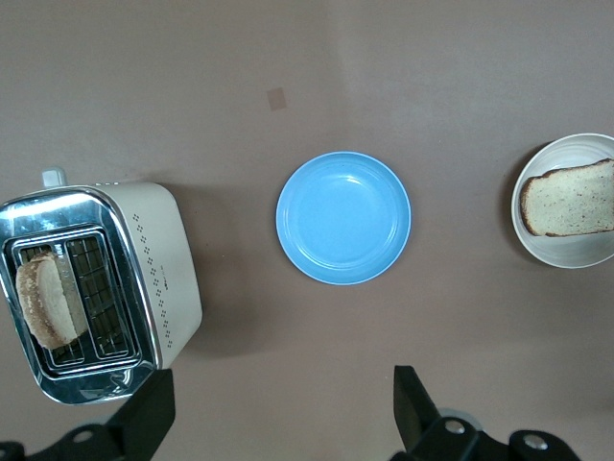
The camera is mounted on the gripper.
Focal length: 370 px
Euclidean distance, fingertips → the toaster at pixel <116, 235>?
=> 31.2 cm from the fingertips.
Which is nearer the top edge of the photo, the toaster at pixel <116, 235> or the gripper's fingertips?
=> The toaster at pixel <116, 235> is closer to the top edge than the gripper's fingertips.
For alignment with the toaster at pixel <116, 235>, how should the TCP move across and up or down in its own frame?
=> In gripper coordinates, pointing the fingers straight at the toaster at pixel <116, 235> calls for a shift of 19.8 cm to the left and 4.0 cm up.
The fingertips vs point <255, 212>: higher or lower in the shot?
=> In the shot, the fingertips appear lower than point <255, 212>.
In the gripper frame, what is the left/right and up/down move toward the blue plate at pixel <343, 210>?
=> You'd move 6.1 cm to the right and 6.3 cm up.
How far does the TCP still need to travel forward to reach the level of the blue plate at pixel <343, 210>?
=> Still 40.7 cm.
